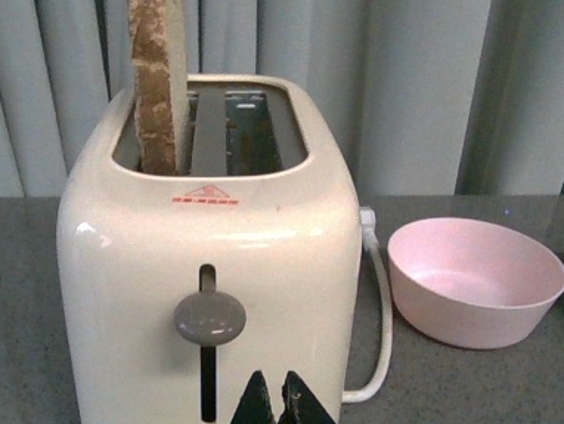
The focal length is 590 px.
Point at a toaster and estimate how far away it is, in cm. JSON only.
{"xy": [207, 277], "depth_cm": 20.8}
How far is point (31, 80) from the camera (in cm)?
52.8
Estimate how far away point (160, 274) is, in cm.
21.0
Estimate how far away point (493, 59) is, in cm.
56.0
